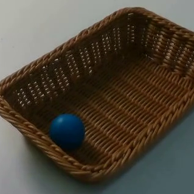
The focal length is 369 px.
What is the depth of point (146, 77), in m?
0.568
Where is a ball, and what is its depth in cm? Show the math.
Position in the image: (67, 130)
Endpoints: (49, 127), (84, 136)
Apparent size = sqrt((84 - 49)^2 + (136 - 127)^2) = 36 px
Real size: about 4.5 cm
Distance = focal length * real size / apparent size = 369 * 4.5 / 36 = 46.1 cm
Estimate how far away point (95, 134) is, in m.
0.495
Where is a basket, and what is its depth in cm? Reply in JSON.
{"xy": [36, 65], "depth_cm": 50.1}
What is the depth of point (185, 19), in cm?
69.0
